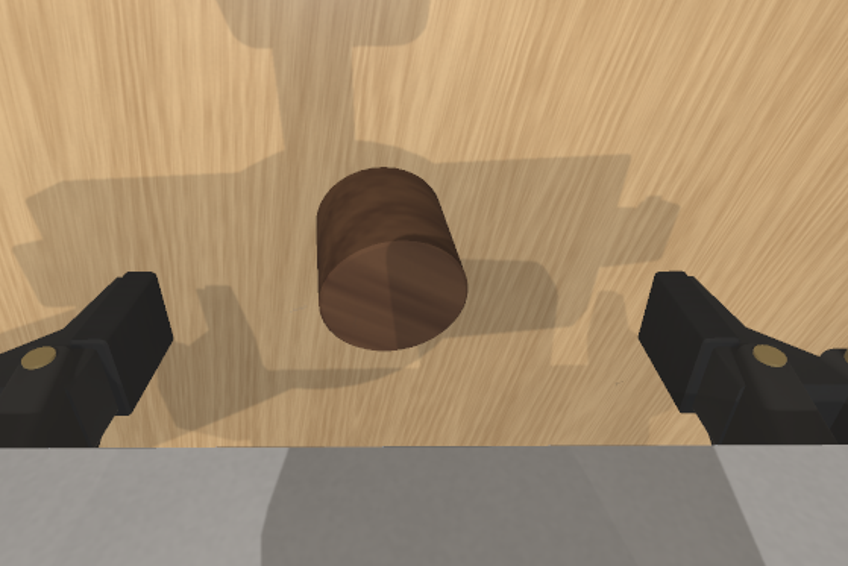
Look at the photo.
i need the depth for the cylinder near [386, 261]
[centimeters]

10.7

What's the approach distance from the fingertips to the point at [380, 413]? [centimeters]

4.2

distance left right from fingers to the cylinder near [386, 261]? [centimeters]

left 0.4

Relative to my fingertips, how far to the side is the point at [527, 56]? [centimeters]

right 2.7

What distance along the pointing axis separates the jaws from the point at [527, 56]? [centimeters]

3.1

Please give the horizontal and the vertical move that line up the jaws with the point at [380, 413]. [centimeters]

left 1.0, down 7.8

